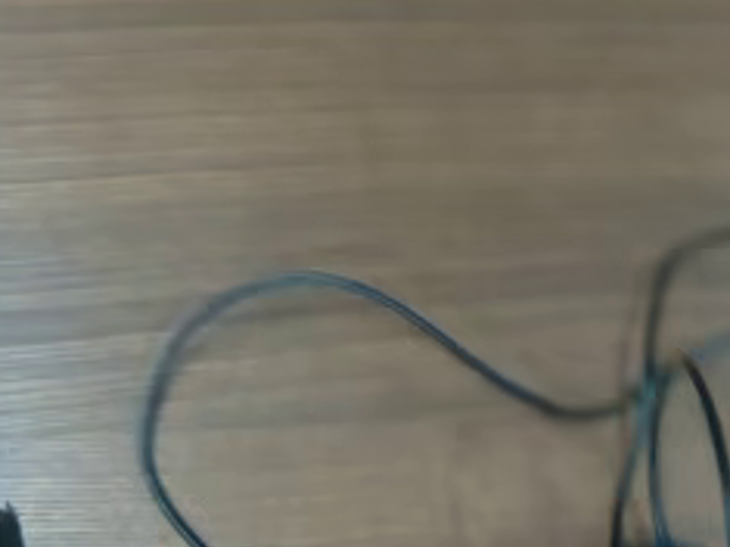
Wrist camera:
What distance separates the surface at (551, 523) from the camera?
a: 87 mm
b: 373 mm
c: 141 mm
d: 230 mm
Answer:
b
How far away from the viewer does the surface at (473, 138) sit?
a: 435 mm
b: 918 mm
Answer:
a
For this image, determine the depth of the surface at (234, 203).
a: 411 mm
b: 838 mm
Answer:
a
